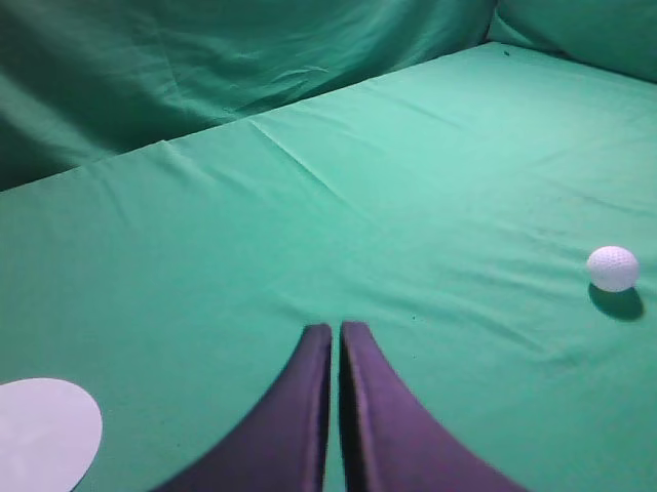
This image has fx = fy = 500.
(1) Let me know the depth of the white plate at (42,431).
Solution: 14.3 in
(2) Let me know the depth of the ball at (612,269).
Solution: 16.6 in
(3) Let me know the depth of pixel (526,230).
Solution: 20.3 in
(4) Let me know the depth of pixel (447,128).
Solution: 27.8 in
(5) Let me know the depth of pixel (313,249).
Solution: 20.2 in
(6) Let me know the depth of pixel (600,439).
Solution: 13.3 in
